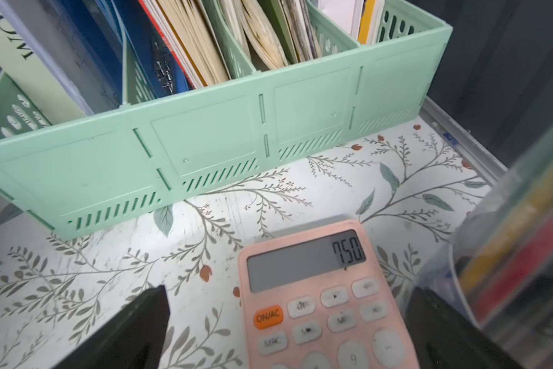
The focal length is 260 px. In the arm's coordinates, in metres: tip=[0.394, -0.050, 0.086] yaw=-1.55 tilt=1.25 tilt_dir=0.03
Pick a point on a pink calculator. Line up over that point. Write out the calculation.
Pink calculator: pixel (316, 319)
Spot straight below the gripper: (294, 348)
Error right in the image ≈ 0.013 m
Error up in the image ≈ 0.013 m
Image right, in the arm's axes = (cos(yaw), sin(yaw)) = (cos(-1.55), sin(-1.55)) = (0.021, -1.000)
Image up, in the arm's axes = (-sin(yaw), cos(yaw)) = (1.000, 0.021)
Move = error right × image right + error up × image up = 0.013 × (0.021, -1.000) + 0.013 × (1.000, 0.021) = (0.013, -0.013) m
Goal = tip + move = (0.394, -0.050) + (0.013, -0.013) = (0.407, -0.063) m
Distance to move = √(0.013² + (-0.013)²) = 0.018 m
Lined up to begin with (within 0.02 m)? 0.018 < 0.02, so yes
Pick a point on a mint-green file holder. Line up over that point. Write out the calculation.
Mint-green file holder: pixel (212, 144)
Spot straight below the gripper: (294, 348)
Error right in the image ≈ -0.063 m
Error up in the image ≈ 0.113 m
Image right, in the arm's axes = (cos(yaw), sin(yaw)) = (cos(-1.55), sin(-1.55)) = (0.021, -1.000)
Image up, in the arm's axes = (-sin(yaw), cos(yaw)) = (1.000, 0.021)
Move = error right × image right + error up × image up = -0.063 × (0.021, -1.000) + 0.113 × (1.000, 0.021) = (0.112, 0.065) m
Goal = tip + move = (0.394, -0.050) + (0.112, 0.065) = (0.506, 0.015) m
Distance to move = √(0.112² + 0.065²) = 0.129 m
Lined up to begin with (within 0.02 m)? 0.129 ≥ 0.02, so no
